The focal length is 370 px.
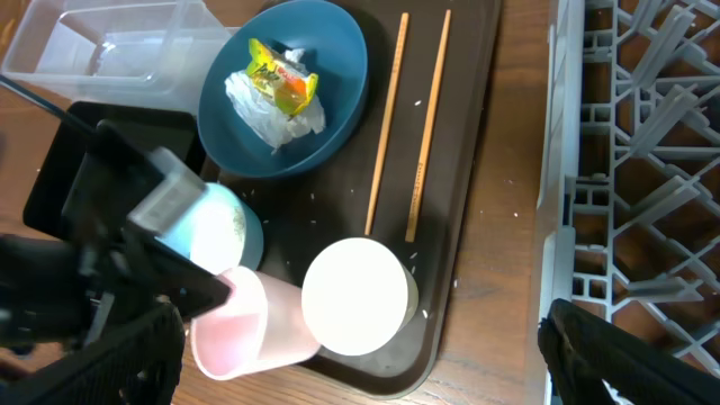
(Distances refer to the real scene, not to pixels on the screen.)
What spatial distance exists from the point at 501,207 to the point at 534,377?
0.13 m

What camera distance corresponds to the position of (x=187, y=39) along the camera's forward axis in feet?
1.30

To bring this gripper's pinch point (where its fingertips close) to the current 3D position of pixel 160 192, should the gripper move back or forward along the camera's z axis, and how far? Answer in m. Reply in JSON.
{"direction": "forward", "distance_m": 0.118}

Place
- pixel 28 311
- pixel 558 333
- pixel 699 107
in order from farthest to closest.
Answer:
pixel 699 107
pixel 28 311
pixel 558 333

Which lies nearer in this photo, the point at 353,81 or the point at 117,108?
the point at 353,81

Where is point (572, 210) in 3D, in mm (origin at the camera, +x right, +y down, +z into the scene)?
(120, 6, 202)

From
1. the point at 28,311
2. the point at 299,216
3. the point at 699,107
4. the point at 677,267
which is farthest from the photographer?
the point at 299,216

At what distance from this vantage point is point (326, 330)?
24.4 centimetres

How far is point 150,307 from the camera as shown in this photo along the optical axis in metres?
0.21

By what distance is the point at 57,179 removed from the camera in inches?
20.31

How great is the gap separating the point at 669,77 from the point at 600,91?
0.152 ft

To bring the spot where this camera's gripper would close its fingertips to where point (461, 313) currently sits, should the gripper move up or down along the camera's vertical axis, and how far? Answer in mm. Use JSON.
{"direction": "down", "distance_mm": 57}

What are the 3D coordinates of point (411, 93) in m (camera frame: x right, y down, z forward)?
(0.054, -0.105, 0.361)

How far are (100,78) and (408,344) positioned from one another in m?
0.42

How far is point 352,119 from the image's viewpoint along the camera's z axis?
13.38 inches

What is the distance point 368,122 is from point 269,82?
4.49 inches

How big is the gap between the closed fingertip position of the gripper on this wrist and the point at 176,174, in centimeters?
16.8

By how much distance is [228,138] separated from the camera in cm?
40.9

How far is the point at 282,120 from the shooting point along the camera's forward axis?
1.255 feet

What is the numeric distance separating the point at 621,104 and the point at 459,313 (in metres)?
0.21

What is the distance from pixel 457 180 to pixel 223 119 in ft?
0.88

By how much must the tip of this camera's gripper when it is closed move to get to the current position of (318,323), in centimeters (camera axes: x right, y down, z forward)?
(-2.5, 4.9, 15.3)

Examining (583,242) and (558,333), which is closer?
(558,333)

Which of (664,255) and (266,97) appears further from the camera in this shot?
(266,97)

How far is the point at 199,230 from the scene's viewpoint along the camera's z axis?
37.5cm

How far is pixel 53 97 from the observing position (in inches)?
24.51

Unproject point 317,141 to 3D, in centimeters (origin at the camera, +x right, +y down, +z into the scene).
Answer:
(-4.1, -6.2, 38.4)
